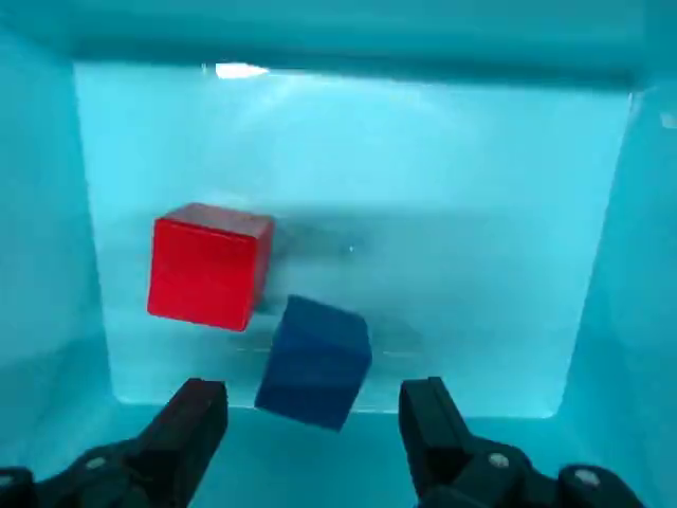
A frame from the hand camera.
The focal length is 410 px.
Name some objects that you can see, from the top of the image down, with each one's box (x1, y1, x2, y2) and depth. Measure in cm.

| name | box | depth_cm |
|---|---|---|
| red cube | [148, 203, 274, 331] | 19.1 |
| blue cube | [255, 295, 372, 431] | 20.6 |

